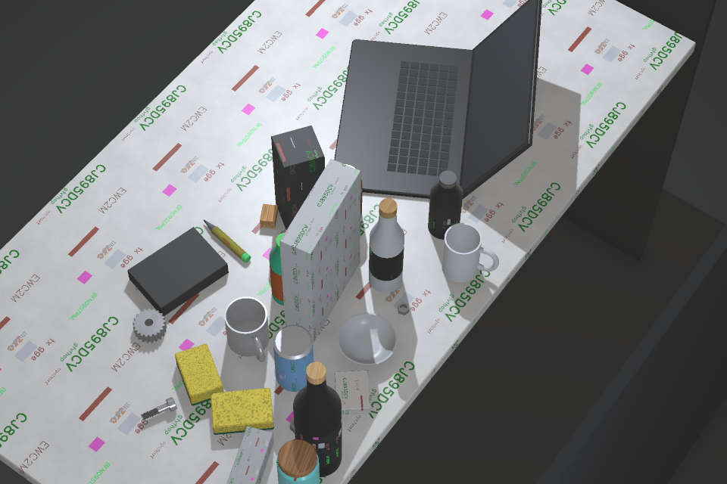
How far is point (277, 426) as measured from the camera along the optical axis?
269.7cm

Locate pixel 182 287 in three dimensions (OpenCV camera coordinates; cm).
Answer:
(-31.6, 8.0, 280.7)

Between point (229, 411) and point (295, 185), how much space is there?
41.1 cm

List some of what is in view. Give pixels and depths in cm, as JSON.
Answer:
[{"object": "sponge", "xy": [241, 411], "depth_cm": 268.1}, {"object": "mug", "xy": [464, 253], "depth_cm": 277.7}]

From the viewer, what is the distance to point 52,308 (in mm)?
2819

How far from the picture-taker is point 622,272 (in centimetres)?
381.1

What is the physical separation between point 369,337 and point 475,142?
0.44m

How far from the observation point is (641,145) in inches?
137.95

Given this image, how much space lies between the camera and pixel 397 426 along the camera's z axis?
3.59m

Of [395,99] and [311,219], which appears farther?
[395,99]

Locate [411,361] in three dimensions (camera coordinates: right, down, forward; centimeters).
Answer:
(8.3, 20.6, 276.7)

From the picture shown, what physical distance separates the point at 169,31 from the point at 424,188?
1.47 metres

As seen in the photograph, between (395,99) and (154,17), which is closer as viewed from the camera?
(395,99)

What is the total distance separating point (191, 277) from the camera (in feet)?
9.25

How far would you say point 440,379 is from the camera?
3652 millimetres

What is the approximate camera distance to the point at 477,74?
306.6 cm

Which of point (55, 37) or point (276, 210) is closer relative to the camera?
point (276, 210)

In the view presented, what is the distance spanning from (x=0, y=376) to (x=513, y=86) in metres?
1.04
